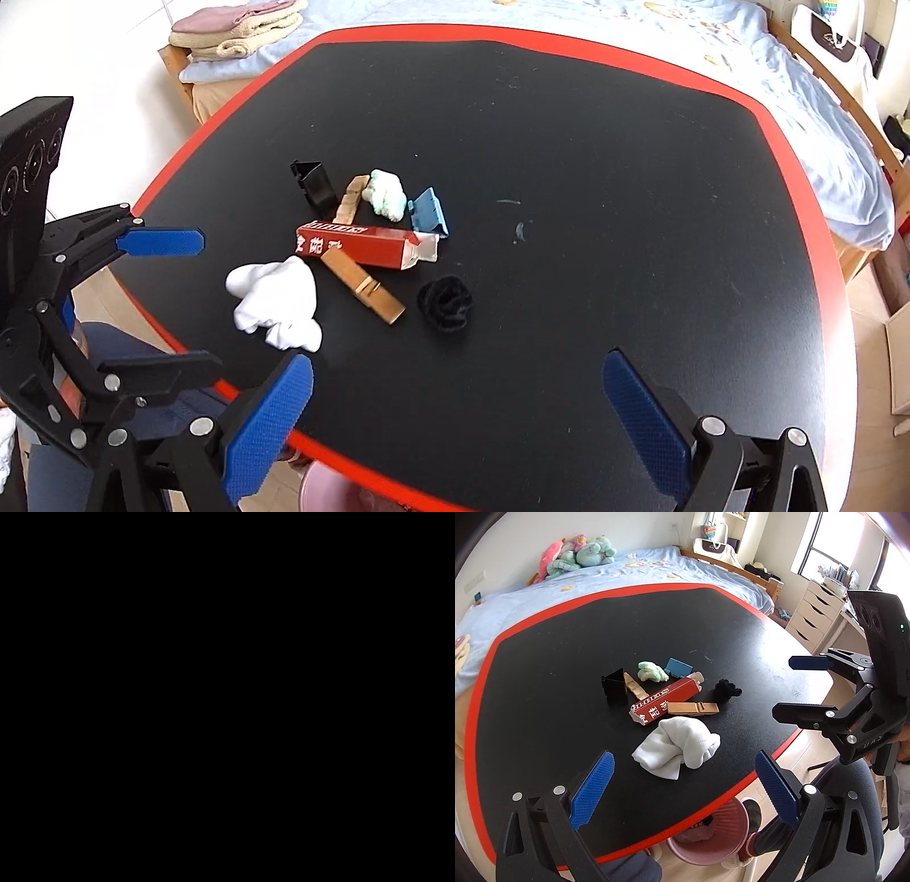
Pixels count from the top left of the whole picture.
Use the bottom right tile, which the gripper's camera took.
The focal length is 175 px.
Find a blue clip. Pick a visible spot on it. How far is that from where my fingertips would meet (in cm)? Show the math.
Where the fingertips would meet: pixel (684, 750), depth ≈ 13.1 cm
Blue clip: pixel (678, 667), depth ≈ 21.6 cm
Ahead = object depth − fingertip depth = 21.6 − 13.1 = 8.5 cm
Right of the fingertips ≈ -0.7 cm
Down from the fingertips ≈ -8.2 cm
Straight-line distance = √(ahead² + right² + down²) = √(8.5² + (-0.7)² + (-8.2)²) = 11.8 cm
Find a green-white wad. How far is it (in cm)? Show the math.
Location: (651, 672)
Edges: (638, 670), (665, 672)
Size in the image = √((665 − 638)² + (672 − 670)²) = 27 px
Physical size ≈ 3.2 cm
Depth = focal length × physical size ÷ size in the image = 175 × 3.2 ÷ 27 = 20.7 cm
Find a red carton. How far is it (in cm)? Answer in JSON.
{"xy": [663, 701], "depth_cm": 18.0}
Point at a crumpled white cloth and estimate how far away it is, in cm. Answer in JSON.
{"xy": [679, 748], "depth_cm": 14.2}
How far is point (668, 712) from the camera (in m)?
0.172
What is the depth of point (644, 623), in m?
0.285
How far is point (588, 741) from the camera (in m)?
0.154
